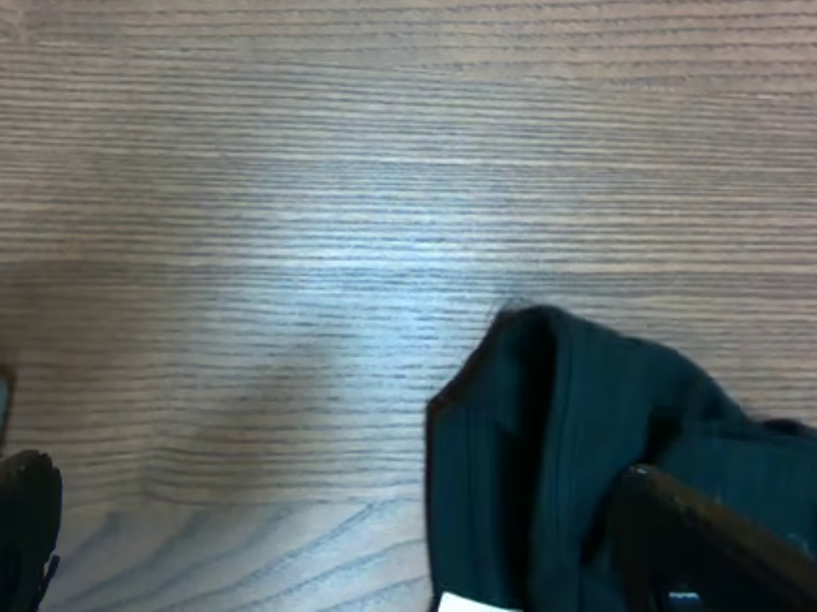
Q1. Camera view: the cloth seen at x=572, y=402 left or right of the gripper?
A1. Relative to my fingers, the cloth seen at x=572, y=402 is on my right.

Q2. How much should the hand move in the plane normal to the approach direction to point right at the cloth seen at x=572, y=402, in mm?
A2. The sideways and vertical offset from the gripper's axis to the cloth seen at x=572, y=402 is 82 millimetres to the right and 67 millimetres down.

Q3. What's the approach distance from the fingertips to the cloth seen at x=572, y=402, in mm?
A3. Measured along the approach axis, the fingertips are short of the cloth seen at x=572, y=402 by 105 millimetres.

